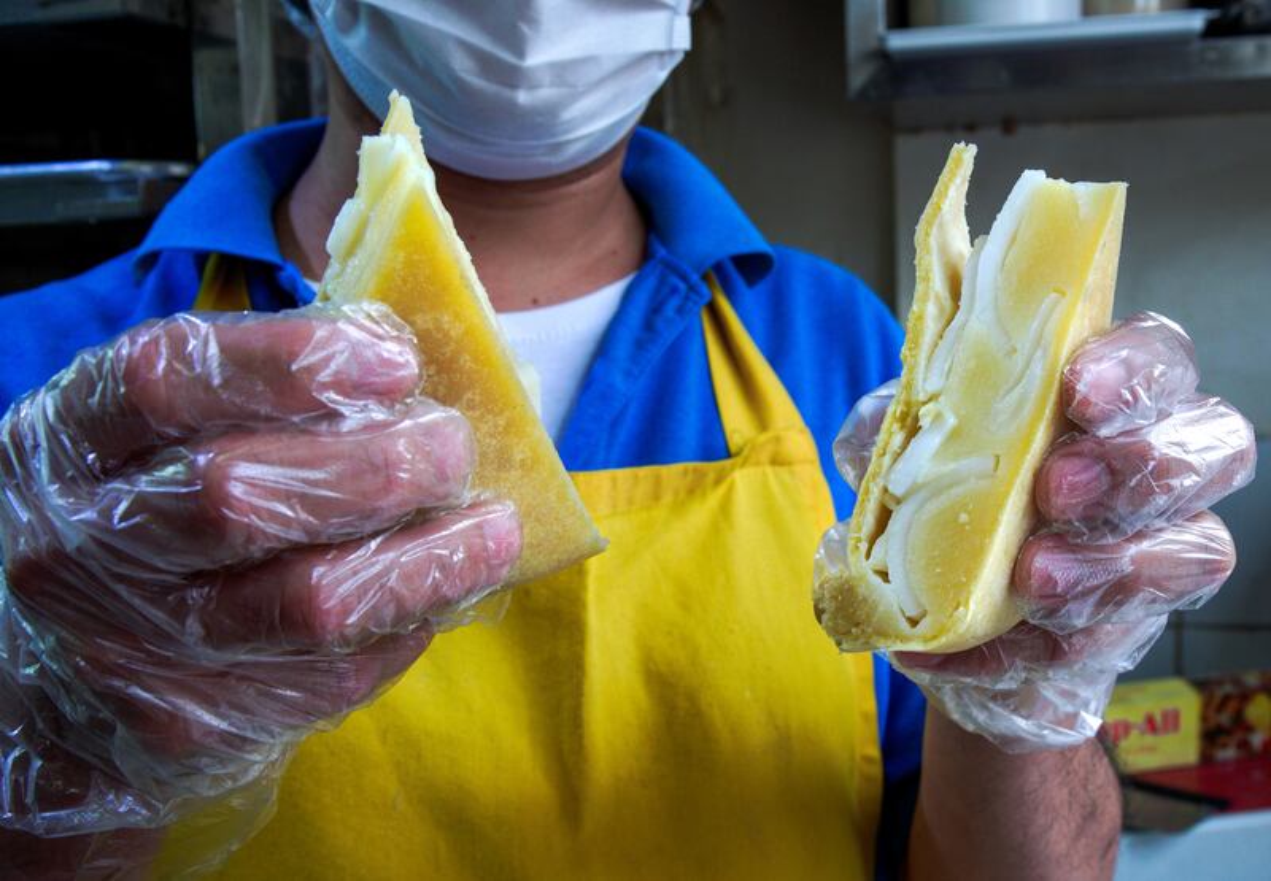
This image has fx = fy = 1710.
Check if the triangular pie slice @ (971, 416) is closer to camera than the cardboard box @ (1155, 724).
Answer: Yes
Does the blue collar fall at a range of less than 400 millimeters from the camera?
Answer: No
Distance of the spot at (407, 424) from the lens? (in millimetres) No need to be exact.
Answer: 401 millimeters
